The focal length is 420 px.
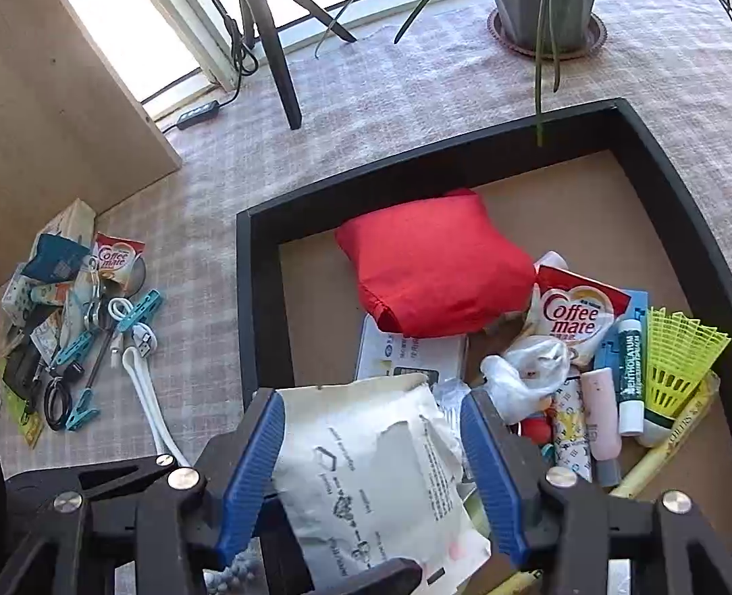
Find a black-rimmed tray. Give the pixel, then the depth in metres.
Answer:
[261,272], 0.306 metres

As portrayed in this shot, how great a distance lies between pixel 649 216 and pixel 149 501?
33.5 cm

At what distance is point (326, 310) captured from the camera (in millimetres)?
312

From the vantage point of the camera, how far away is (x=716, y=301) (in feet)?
0.63

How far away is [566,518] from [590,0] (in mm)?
420

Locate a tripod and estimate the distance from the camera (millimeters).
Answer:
(261, 15), 323 millimeters

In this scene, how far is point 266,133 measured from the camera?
0.42 meters

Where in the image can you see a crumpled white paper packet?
(375, 481)

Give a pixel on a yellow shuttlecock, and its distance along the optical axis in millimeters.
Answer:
[676, 360], 183 millimeters

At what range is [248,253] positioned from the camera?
0.30 meters

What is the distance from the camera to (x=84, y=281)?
1.277 ft

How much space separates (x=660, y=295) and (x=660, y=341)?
6.1 cm

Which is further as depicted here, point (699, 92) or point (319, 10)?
point (319, 10)

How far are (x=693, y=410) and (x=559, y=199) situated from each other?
183 mm

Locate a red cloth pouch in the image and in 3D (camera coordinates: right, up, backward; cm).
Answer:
(437, 259), at (4.1, 2.2, -23.5)

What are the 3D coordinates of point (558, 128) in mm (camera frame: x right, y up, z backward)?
(143, 125, -267)

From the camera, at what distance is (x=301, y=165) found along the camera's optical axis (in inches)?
14.86

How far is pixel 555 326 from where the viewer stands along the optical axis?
23.8cm

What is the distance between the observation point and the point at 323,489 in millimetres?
115

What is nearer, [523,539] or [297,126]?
[523,539]

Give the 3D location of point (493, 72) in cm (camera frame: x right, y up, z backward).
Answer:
(12.6, 22.3, -35.6)

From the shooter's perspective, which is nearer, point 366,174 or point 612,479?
point 612,479
